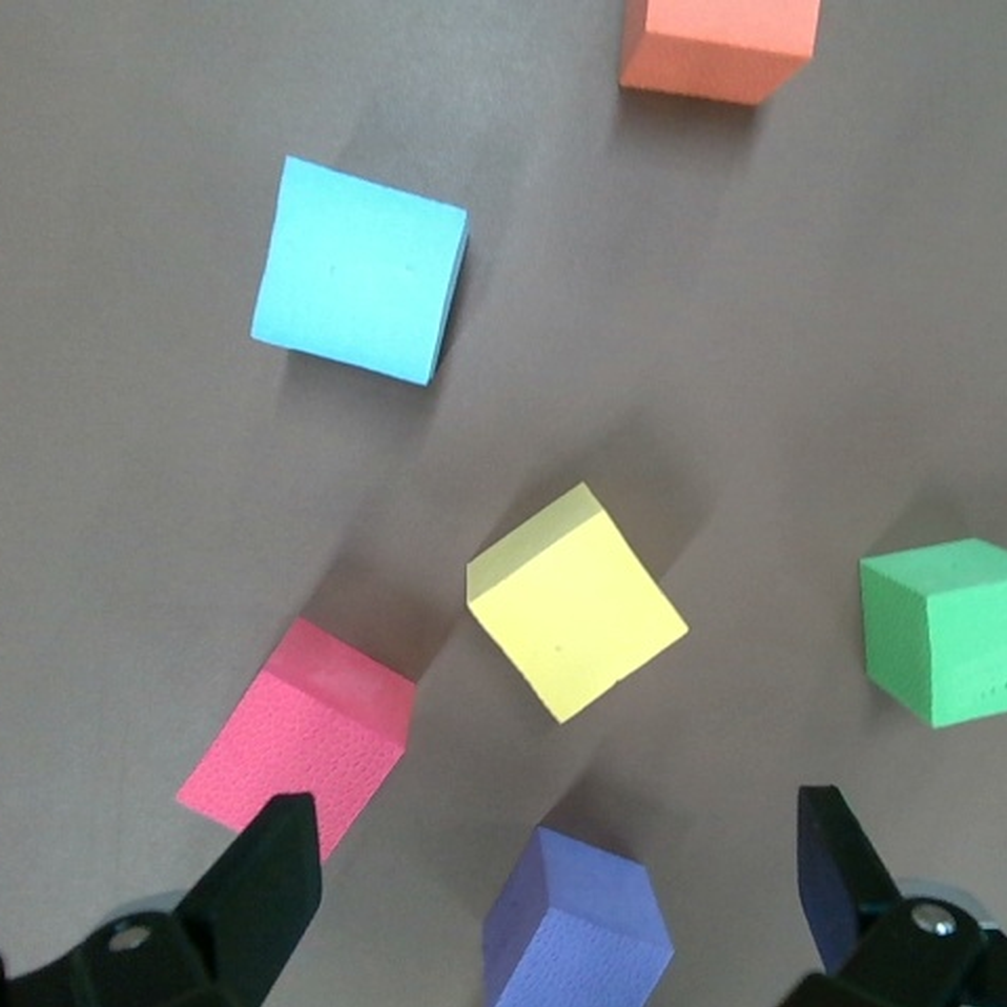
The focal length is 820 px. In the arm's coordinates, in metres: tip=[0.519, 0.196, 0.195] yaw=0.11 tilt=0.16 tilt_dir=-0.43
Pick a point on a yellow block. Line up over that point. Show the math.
Yellow block: at (562, 593)
Where the gripper would land: (527, 595)
Error right in the picture ≈ 0.013 m
Error up in the picture ≈ 0.000 m
Picture right, in the arm's axes = (cos(yaw), sin(yaw)) = (cos(0.11), sin(0.11)) = (0.994, 0.110)
Picture up, in the arm's axes = (-sin(yaw), cos(yaw)) = (-0.110, 0.994)
Move = error right * picture right + error up * picture up = 0.013 * (0.994, 0.110) + 0.000 * (-0.110, 0.994) = (0.013, 0.001) m
Target = tip + move = (0.519, 0.196) + (0.013, 0.001) = (0.532, 0.197) m
Length of the move = sqrt(0.013^2 + 0.001^2) = 0.013 m
Lined up already (within 0.02 m)? 0.013 < 0.02, so yes
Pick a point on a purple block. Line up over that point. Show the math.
Purple block: at (577, 934)
Where the gripper would land: (527, 595)
Error right in the picture ≈ 0.016 m
Error up in the picture ≈ -0.146 m
Picture right, in the arm's axes = (cos(yaw), sin(yaw)) = (cos(0.11), sin(0.11)) = (0.994, 0.110)
Picture up, in the arm's axes = (-sin(yaw), cos(yaw)) = (-0.110, 0.994)
Move = error right * picture right + error up * picture up = 0.016 * (0.994, 0.110) + (-0.146) * (-0.110, 0.994) = (0.032, -0.143) m
Target = tip + move = (0.519, 0.196) + (0.032, -0.143) = (0.551, 0.053) m
Length of the move = sqrt(0.032^2 + (-0.143)^2) = 0.147 m
Lined up already (within 0.02 m)? 0.147 >= 0.02, so no
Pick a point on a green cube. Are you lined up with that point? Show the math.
Green cube: at (959, 614)
Where the gripper would land: (527, 595)
Error right in the picture ≈ 0.177 m
Error up in the picture ≈ -0.020 m
Picture right, in the arm's axes = (cos(yaw), sin(yaw)) = (cos(0.11), sin(0.11)) = (0.994, 0.110)
Picture up, in the arm's axes = (-sin(yaw), cos(yaw)) = (-0.110, 0.994)
Move = error right * picture right + error up * picture up = 0.177 * (0.994, 0.110) + (-0.020) * (-0.110, 0.994) = (0.178, 0.000) m
Target = tip + move = (0.519, 0.196) + (0.178, 0.000) = (0.697, 0.196) m
Length of the move = sqrt(0.178^2 + 0.000^2) = 0.178 m
Lined up (within 0.02 m)? 0.178 >= 0.02, so no
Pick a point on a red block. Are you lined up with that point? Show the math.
Red block: at (726, 51)
Where the gripper would land: (527, 595)
Error right in the picture ≈ 0.076 m
Error up in the picture ≈ 0.192 m
Picture right, in the arm's axes = (cos(yaw), sin(yaw)) = (cos(0.11), sin(0.11)) = (0.994, 0.110)
Picture up, in the arm's axes = (-sin(yaw), cos(yaw)) = (-0.110, 0.994)
Move = error right * picture right + error up * picture up = 0.076 * (0.994, 0.110) + 0.192 * (-0.110, 0.994) = (0.054, 0.199) m
Target = tip + move = (0.519, 0.196) + (0.054, 0.199) = (0.573, 0.395) m
Length of the move = sqrt(0.054^2 + 0.199^2) = 0.206 m
Lined up (within 0.02 m)? 0.206 >= 0.02, so no
